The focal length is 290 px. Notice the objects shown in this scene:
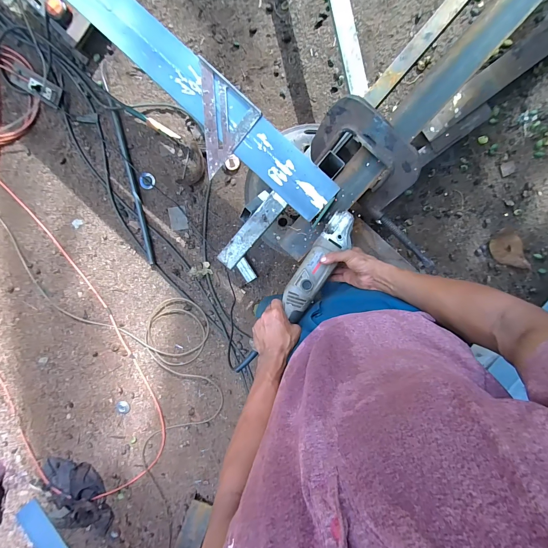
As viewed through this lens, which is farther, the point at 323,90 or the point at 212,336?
the point at 212,336

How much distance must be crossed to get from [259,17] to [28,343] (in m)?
1.95

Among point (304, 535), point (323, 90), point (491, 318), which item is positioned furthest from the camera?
point (323, 90)

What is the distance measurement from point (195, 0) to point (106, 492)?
2.51 meters

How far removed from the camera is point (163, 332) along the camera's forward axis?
1500 millimetres

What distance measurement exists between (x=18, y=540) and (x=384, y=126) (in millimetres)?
2947

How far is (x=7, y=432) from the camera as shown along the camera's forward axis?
66.34 inches

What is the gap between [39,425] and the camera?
1.65 meters

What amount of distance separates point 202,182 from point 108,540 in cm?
213.1

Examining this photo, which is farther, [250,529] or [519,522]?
[250,529]

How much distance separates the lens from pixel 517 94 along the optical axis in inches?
45.94

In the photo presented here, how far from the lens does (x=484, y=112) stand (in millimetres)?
1144

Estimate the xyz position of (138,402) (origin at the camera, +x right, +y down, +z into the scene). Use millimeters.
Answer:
(-725, 692, 1579)

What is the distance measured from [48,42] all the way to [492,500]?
6.470 feet

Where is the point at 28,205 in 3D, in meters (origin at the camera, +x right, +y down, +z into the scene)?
(-1.208, -0.335, 1.447)

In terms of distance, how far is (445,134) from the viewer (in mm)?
1141

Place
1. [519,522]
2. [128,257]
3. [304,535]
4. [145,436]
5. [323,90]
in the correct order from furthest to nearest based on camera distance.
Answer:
1. [145,436]
2. [128,257]
3. [323,90]
4. [304,535]
5. [519,522]

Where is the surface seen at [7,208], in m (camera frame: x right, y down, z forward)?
(-1.322, -0.325, 1.462)

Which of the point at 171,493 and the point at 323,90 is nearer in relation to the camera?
the point at 323,90

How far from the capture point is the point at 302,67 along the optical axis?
124.4 centimetres

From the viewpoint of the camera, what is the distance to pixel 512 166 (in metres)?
1.20

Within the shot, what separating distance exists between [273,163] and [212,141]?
5.57 inches

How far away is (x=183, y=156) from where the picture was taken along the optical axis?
1352mm
